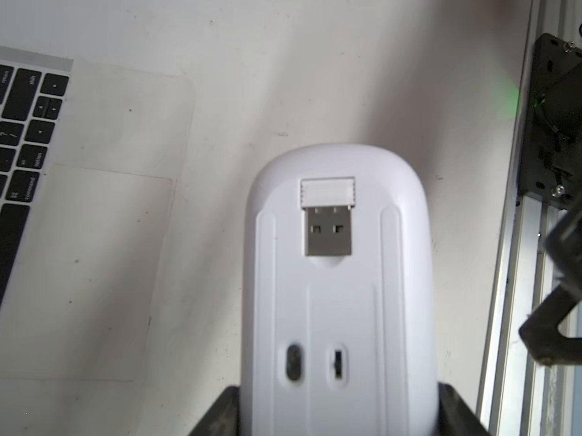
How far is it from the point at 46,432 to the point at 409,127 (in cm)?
35.1

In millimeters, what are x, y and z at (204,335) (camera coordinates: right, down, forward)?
(-61, 82, 243)

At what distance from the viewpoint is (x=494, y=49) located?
327 mm

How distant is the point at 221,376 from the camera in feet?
0.777

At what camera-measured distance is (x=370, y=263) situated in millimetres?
78

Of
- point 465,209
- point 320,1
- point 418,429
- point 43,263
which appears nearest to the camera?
point 418,429

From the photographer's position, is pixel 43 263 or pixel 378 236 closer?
pixel 378 236

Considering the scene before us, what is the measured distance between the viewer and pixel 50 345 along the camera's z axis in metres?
0.236

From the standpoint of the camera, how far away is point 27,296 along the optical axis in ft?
0.796

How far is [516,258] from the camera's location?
26.9cm

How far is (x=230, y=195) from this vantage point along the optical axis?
0.269 m

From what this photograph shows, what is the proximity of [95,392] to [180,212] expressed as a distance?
0.411 feet

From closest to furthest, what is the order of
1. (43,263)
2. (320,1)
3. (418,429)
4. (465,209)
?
(418,429) < (43,263) < (465,209) < (320,1)

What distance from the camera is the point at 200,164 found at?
0.274 m

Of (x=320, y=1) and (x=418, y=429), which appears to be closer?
(x=418, y=429)

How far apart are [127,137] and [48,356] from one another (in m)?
0.155

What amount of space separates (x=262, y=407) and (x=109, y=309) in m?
0.204

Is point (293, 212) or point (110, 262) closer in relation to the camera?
point (293, 212)

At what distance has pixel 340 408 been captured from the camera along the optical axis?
0.241ft

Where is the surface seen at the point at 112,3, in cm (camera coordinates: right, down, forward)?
(-15.2, -17.6, 30.5)

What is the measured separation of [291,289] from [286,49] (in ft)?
0.926

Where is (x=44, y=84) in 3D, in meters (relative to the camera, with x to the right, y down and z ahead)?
(-0.189, -0.097, 0.280)
